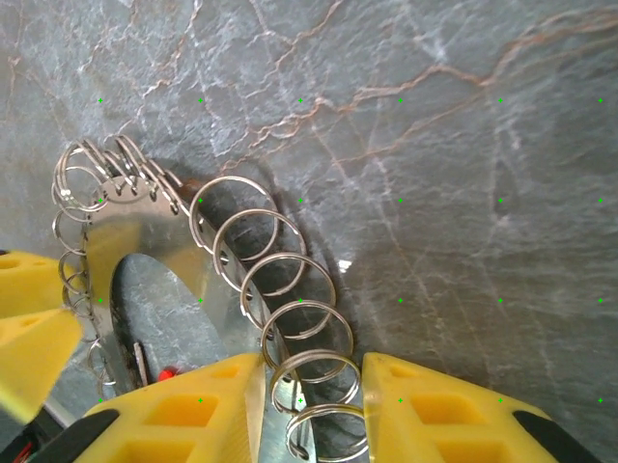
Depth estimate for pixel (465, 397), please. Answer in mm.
68
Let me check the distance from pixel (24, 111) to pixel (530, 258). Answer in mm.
217
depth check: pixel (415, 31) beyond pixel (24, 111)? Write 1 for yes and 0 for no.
0
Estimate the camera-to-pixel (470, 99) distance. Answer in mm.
63
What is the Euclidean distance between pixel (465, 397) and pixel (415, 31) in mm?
66
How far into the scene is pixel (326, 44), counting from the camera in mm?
76
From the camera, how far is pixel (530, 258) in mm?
64
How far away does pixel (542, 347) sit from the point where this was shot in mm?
67
